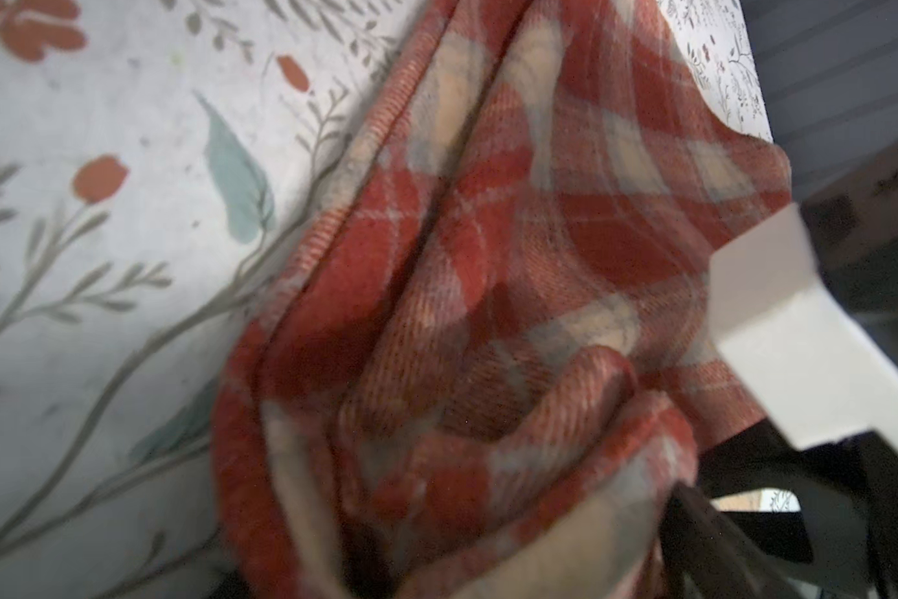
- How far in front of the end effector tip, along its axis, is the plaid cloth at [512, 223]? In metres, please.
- 0.076m
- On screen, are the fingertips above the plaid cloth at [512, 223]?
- no
